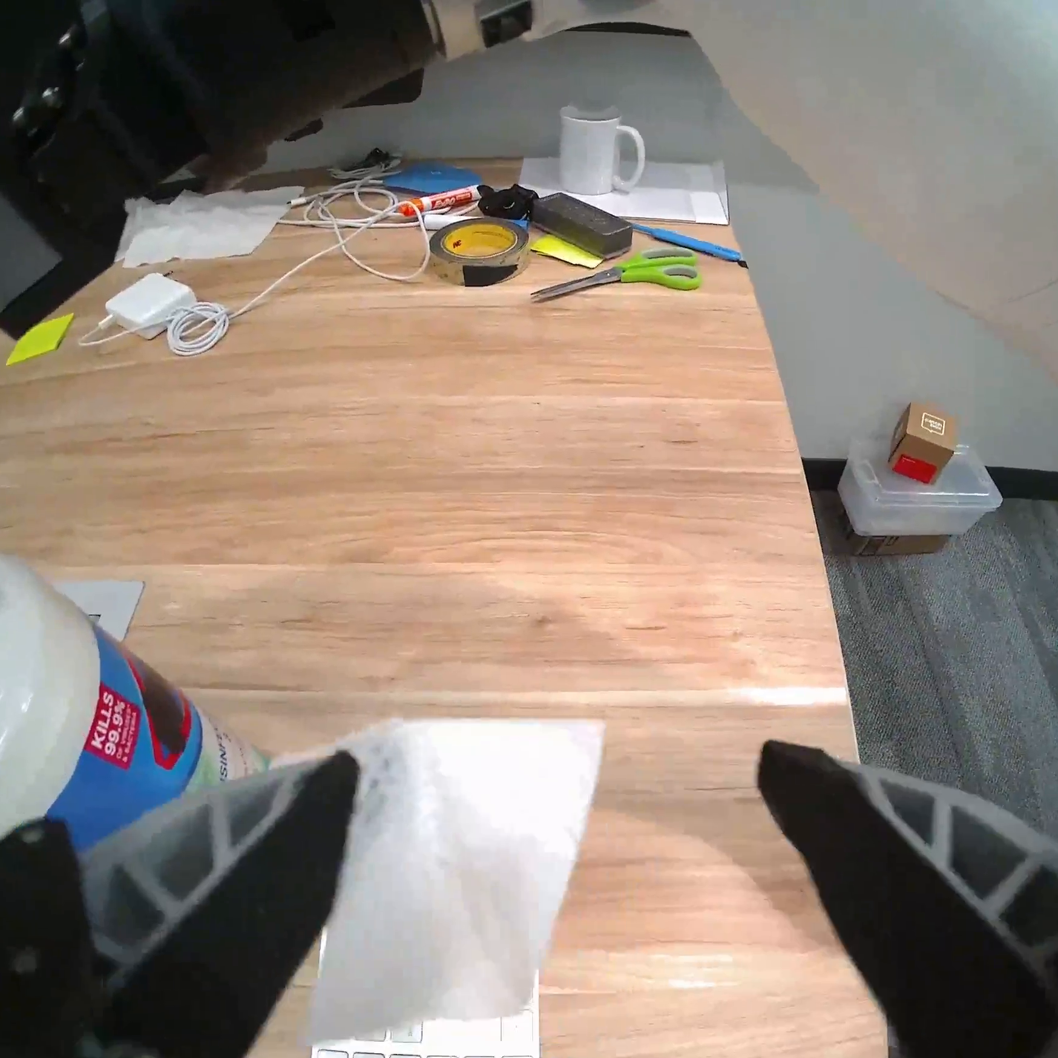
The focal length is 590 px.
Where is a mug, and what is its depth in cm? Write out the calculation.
Position in the image: (589, 135)
Opposite edges: (602, 194), (603, 110)
Apparent size = sqrt((603 - 602)^2 + (194 - 110)^2) = 84 px
True size: about 10.2 cm
Depth = focal length * true size / apparent size = 590 * 10.2 / 84 = 71.6 cm
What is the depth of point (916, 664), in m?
1.243
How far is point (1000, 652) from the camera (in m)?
1.262
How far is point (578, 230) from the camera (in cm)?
64.3
